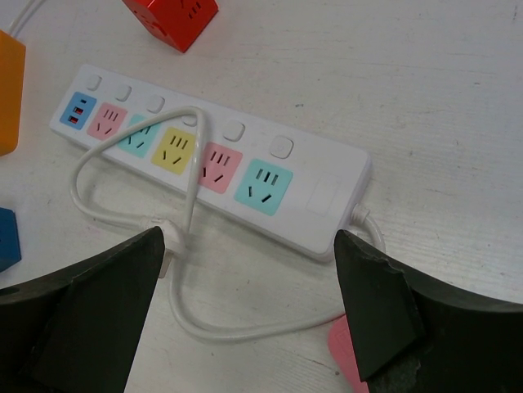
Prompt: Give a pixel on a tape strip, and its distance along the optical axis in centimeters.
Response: No tape strip visible

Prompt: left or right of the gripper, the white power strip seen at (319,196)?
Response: Right

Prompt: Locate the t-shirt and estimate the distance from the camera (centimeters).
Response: T-shirt not visible

